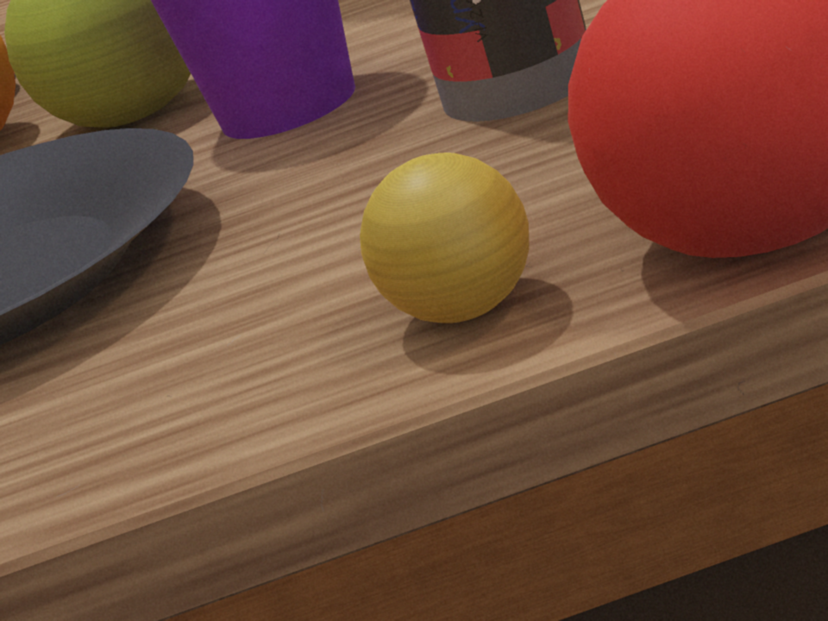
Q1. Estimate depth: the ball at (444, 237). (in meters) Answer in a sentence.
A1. The ball at (444, 237) sits 0.334 m from the camera.

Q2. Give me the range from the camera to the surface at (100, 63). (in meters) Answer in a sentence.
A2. The depth of the surface at (100, 63) is 0.564 m.

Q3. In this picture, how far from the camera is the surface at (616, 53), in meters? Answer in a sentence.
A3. The range from the camera to the surface at (616, 53) is 0.317 m.

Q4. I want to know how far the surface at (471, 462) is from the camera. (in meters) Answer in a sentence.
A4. Seen from the camera, the surface at (471, 462) lies at a depth of 0.332 m.

